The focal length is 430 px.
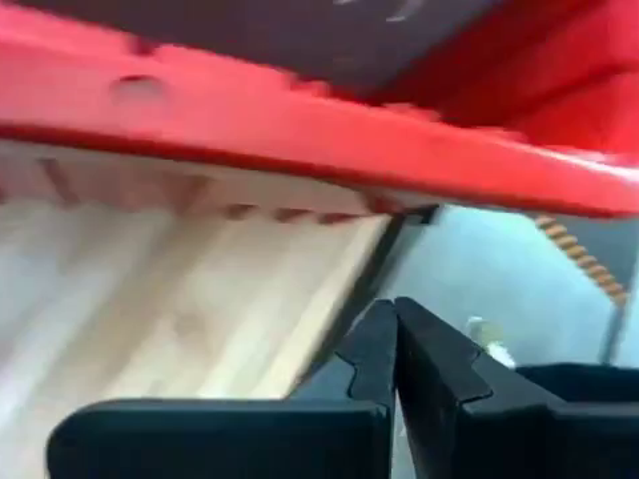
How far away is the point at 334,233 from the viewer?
31.8cm

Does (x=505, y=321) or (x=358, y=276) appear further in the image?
(x=505, y=321)

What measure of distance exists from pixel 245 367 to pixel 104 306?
91 mm

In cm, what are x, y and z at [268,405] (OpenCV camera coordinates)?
(-0.4, 1.4, 3.6)

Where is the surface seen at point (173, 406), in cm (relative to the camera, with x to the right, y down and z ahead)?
(-1.2, 1.4, 3.7)

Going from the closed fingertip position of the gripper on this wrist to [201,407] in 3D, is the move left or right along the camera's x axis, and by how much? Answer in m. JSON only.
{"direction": "left", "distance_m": 0.029}

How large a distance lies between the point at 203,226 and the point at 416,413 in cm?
22.5

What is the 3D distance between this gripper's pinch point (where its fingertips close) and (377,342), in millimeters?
33

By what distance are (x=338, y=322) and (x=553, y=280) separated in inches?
55.11

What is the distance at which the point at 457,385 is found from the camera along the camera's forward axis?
6.1cm

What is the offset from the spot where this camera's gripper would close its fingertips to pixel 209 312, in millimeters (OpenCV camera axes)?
(-88, 26, 171)

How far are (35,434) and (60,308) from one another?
66mm

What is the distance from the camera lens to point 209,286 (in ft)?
0.918

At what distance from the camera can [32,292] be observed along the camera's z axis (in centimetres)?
24.3

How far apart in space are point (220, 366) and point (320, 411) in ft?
0.850

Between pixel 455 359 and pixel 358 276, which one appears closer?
pixel 455 359

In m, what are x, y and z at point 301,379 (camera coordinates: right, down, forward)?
(-0.012, 0.096, 0.297)

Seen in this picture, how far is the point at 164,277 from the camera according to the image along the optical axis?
0.886 ft

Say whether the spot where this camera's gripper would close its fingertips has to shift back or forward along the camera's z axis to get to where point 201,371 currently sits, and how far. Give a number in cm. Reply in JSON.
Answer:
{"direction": "forward", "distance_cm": 16.5}

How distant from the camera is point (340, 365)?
0.227 feet

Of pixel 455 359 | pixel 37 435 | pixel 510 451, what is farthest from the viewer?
pixel 37 435

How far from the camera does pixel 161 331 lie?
0.266 metres

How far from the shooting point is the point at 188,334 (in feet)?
0.893

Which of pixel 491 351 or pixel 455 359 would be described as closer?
pixel 455 359

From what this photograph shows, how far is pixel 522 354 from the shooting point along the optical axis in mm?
1360

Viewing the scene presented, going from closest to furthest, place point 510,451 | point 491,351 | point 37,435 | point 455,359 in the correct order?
point 510,451 → point 455,359 → point 37,435 → point 491,351

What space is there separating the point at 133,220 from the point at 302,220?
108 millimetres
